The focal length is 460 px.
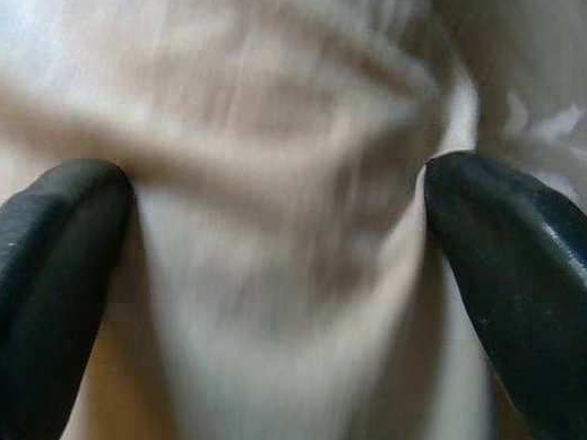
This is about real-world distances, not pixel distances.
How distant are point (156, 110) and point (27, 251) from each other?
0.141 feet

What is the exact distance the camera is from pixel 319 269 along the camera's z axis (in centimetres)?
9.0

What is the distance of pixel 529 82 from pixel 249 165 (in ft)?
0.65

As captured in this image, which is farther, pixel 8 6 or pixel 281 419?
pixel 8 6

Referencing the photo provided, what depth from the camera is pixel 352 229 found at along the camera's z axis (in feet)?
0.31

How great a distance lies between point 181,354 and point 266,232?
2.8cm

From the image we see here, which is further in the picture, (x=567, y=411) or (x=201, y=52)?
(x=201, y=52)

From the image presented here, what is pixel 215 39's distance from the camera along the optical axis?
0.10 meters

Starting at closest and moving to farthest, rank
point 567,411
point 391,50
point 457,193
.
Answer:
point 567,411, point 457,193, point 391,50

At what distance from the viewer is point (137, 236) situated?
0.293 feet

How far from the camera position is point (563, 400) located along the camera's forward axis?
0.212 ft

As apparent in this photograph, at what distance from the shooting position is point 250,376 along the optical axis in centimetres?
8.1

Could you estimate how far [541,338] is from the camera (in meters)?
0.07

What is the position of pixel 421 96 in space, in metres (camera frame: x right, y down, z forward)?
(0.033, -0.032, 0.117)

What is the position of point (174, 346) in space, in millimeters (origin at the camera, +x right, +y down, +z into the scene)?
(-22, 23, 83)

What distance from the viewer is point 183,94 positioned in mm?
93

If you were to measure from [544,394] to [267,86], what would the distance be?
0.07 metres

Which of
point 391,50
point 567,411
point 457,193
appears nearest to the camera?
point 567,411

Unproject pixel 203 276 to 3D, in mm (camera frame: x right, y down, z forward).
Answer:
(-17, 11, 86)

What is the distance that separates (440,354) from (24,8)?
117mm

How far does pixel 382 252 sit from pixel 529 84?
0.616ft

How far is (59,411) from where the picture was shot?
2.70 inches

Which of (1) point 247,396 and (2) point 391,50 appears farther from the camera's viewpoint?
(2) point 391,50
